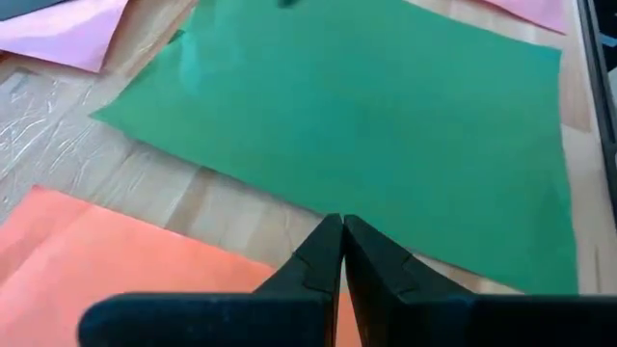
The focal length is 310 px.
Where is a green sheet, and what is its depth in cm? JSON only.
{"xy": [366, 115], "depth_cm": 22.5}
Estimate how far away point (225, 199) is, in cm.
18.0
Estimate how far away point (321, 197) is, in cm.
19.0
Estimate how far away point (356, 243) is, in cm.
8.4
